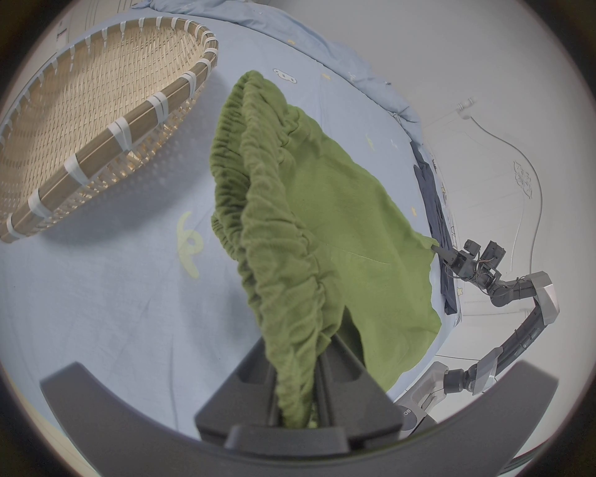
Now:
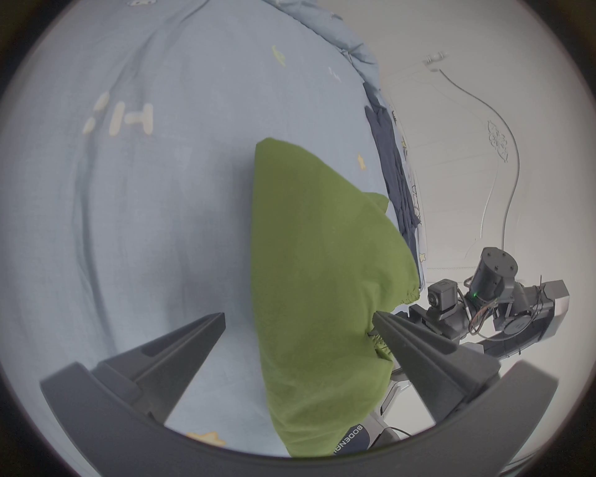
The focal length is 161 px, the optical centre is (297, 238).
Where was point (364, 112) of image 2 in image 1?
[413, 170]
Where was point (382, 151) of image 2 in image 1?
[427, 201]
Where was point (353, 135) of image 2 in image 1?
[409, 193]
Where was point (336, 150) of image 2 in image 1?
[401, 206]
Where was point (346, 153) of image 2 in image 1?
[406, 207]
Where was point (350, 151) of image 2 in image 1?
[408, 205]
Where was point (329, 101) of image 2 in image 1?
[395, 171]
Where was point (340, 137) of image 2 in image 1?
[402, 196]
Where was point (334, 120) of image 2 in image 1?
[399, 185]
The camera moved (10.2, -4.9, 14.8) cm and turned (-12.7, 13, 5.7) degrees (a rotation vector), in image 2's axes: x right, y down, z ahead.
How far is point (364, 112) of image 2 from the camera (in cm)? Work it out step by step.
In image 1: (413, 170)
Lens distortion: too large to triangulate
Depth by eye ≈ 35.9 cm
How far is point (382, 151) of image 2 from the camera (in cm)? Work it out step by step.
In image 1: (427, 201)
Lens distortion: too large to triangulate
Depth by eye ≈ 38.8 cm
